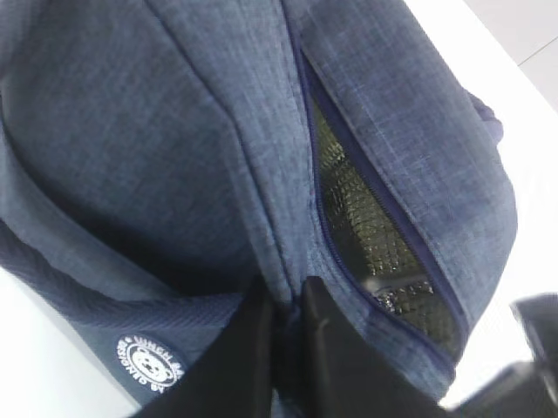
How far back from the lens is pixel column 252, row 308 in m? Round it. Just the number.
=> 0.10
What is the depth value of pixel column 332, row 370 in m? Round it. Just the number.
=> 0.07
Say the depth of pixel column 229, row 350. Measure in m. Round it. Just the number.
=> 0.08
Where along the depth axis is pixel column 348, row 395, counting from the camera in m? Round it. Just the number.
=> 0.07
What is the depth value of pixel column 331, row 324 in m? Round it. Just the number.
=> 0.09
How far is pixel column 364, row 370 from where the picture was taken in m? Round it. Just the number.
=> 0.07
Could you estimate how far pixel column 345, row 402 is from the camera in m? Round it. Just the number.
=> 0.06
